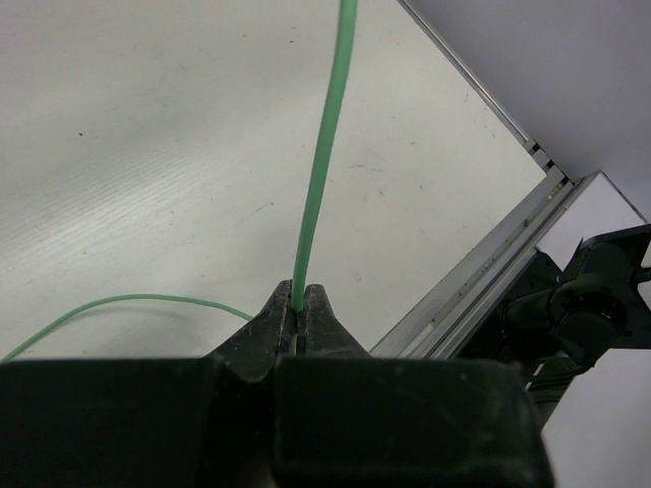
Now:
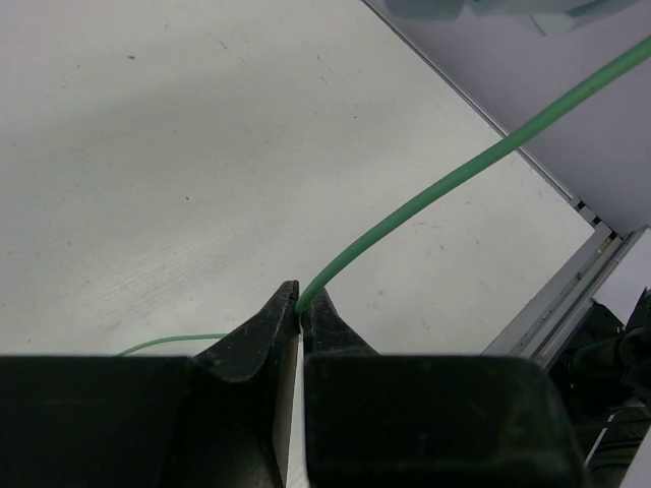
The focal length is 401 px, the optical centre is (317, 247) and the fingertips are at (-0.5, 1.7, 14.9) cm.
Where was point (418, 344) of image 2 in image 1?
[348, 298]
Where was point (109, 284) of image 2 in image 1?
out of view
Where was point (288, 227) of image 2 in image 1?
[205, 169]
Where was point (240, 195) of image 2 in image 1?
[148, 131]
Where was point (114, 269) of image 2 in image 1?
out of view
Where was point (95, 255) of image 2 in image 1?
out of view
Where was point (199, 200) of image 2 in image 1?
[97, 137]
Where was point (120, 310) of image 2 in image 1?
out of view
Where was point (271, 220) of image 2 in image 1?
[184, 160]
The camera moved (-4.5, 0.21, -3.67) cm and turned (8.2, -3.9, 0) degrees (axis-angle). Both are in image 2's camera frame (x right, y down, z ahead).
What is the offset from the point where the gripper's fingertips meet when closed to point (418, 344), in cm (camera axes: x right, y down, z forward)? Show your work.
Match in image 1: (348, 298)
Lens distortion: small
With the camera's turn undone = (348, 298) rotated by (-8.2, 3.9, 0) degrees = (377, 358)
Disparity in x = 377 - 418 = -41 px
Pixels from centre = 377 - 317 = 60 px
Depth = (focal length * move right - pixels from centre * move ahead) / disparity = (401 * (-4.5) - 60 * (-3.67)) / (-41) = (-1804.5 - (-220.2)) / (-41) = -1584.3 / (-41) = 38.6 cm
Right of the camera = (x - centre x) * depth / focal length = (418 - 317) * 38.6 / 401 = 9.7 cm
Down from the camera = (y - centre y) * depth / focal length = (344 - 247) * 38.6 / 401 = 9.3 cm
Offset = (right, down, depth) - fingertips = (9.7, 9.3, 38.6) - (-0.5, 1.7, 14.9) = (10.2, 7.6, 23.7) cm
Would closing now pinch that exact spot? no
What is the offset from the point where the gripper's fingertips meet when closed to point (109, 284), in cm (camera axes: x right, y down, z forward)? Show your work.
Match in image 1: out of view, so can't triangulate
Depth by eye ≈ 32.5 cm
Right of the camera ≈ -17.1 cm
Down from the camera ≈ 3.0 cm
Offset = (right, down, depth) - fingertips = (-17.1, 3.0, 32.5) - (-0.5, 1.7, 14.9) = (-16.6, 1.3, 17.6) cm
Would closing now pinch that exact spot? no
